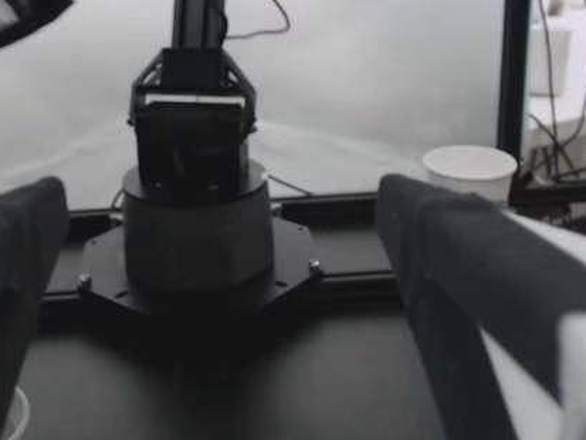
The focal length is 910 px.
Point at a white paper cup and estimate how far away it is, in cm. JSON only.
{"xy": [470, 172], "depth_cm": 75.1}
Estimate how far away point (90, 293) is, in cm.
69.1
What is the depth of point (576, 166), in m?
0.969
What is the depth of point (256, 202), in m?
0.692
